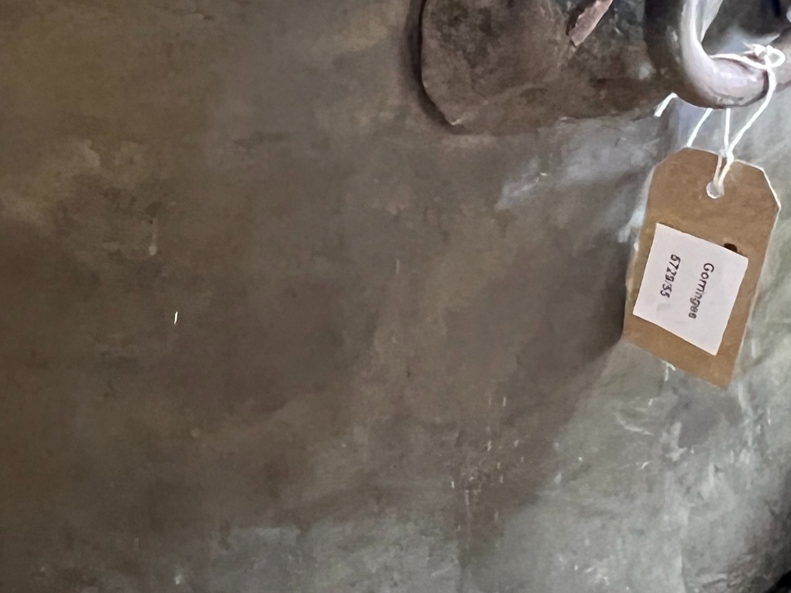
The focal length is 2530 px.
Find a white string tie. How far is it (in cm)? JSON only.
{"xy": [731, 140], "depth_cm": 90.3}
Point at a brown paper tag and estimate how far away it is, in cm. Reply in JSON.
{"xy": [698, 265], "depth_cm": 90.7}
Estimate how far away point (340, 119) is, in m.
0.85
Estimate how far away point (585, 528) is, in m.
0.97
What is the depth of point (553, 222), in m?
0.89
